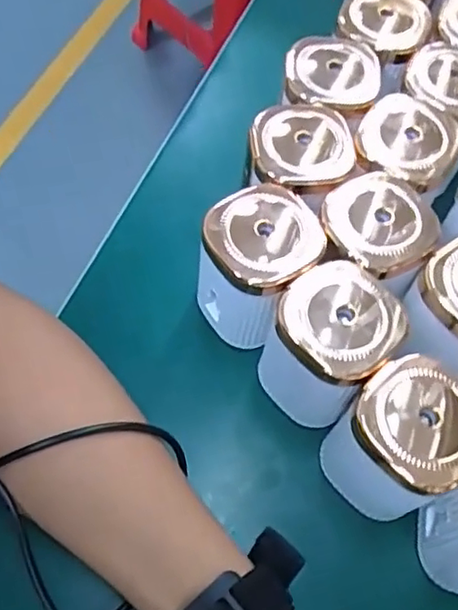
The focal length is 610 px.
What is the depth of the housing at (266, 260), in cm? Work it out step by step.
Edge pixels: (261, 184), (261, 346)
Physical size ≈ 8.6 cm
Size in the image = 346 - 184 = 162 px
Distance = focal length · physical size / size in the image = 610 · 8.6 / 162 = 32.4 cm
